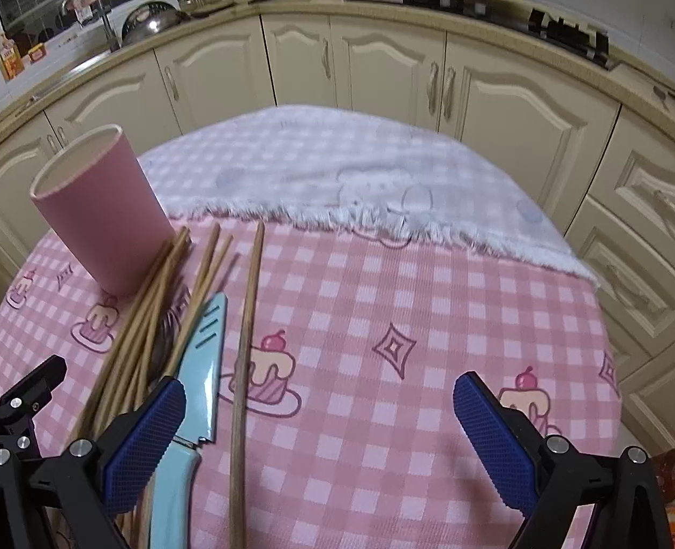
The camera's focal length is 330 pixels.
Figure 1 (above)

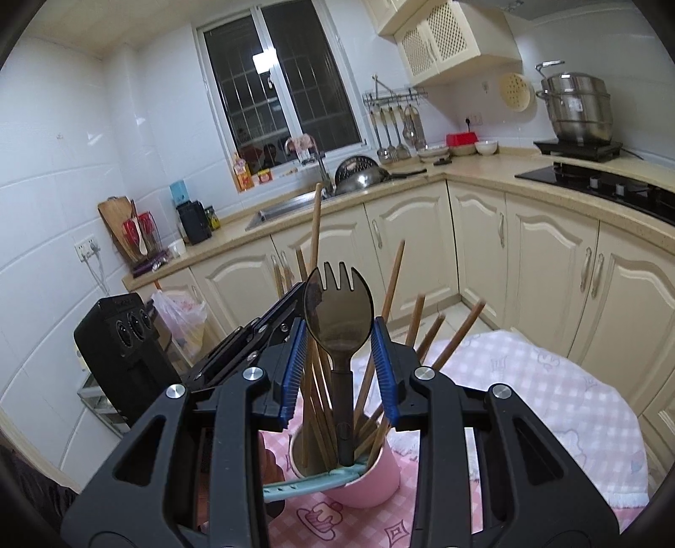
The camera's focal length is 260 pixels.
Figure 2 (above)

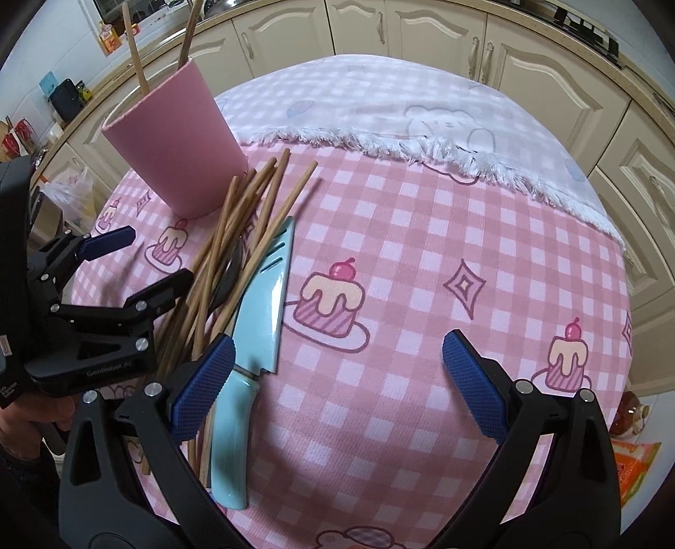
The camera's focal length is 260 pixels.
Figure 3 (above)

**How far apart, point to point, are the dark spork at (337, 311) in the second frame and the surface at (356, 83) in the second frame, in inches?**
68.1

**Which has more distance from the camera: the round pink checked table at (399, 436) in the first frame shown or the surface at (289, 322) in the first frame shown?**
surface at (289, 322) in the first frame shown

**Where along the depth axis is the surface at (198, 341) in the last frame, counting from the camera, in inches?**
5.0

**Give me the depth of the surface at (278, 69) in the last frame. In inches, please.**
37.2

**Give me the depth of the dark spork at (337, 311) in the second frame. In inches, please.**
4.8

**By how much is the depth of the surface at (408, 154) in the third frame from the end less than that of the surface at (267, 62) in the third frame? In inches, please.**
23.1

